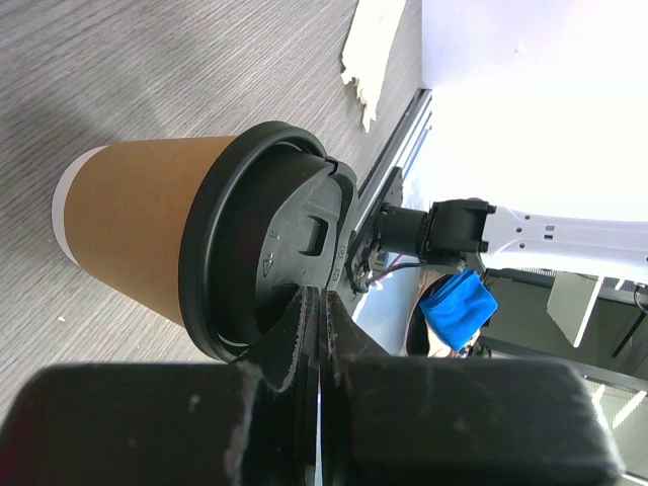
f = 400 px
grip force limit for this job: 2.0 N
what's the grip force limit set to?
2.0 N
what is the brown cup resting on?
the brown cup is on the gray wood-grain table.
How far is the surface at x=170, y=25 from where the picture was taken? (Unit: millimetres)
I'd estimate 194 millimetres.
How much extra depth does the surface at x=627, y=47 have over the surface at x=77, y=67? (Unit: millimetres)
381 millimetres, approximately.
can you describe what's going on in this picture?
a brown paper cup with a black lid is lying on a gray wood-grain table, right in front of a black gripper. a white robot arm with black parts is mounted near the table edge, and there's a bright blue cloth-like item in a container beyond it. a torn strip of pale tape or paper is also on the table.
Is the camera closer to the surface at x=560, y=325 than to the surface at x=598, y=232? (yes/no)
no
farther from camera: the surface at x=631, y=62 or the black lid at x=265, y=243?
The surface at x=631, y=62, by depth.
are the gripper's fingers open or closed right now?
they look closed
